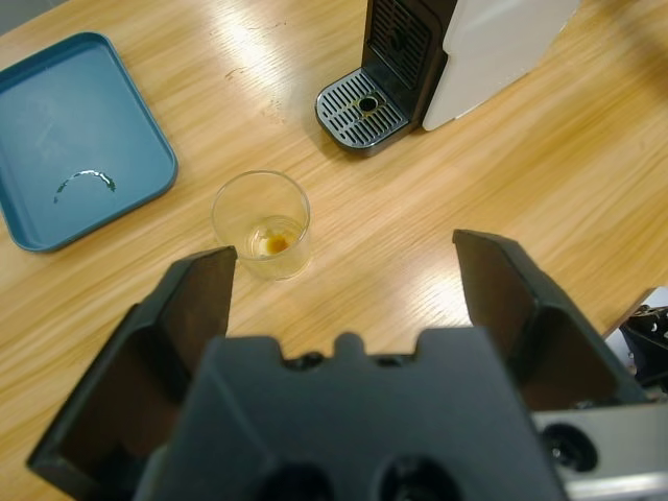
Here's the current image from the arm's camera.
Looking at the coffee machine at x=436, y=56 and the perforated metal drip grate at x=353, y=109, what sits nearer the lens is the coffee machine.
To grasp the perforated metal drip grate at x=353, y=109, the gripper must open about 0.082 meters.
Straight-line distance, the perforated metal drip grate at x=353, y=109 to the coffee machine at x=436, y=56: 0.099 meters.
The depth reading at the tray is 0.317 meters.
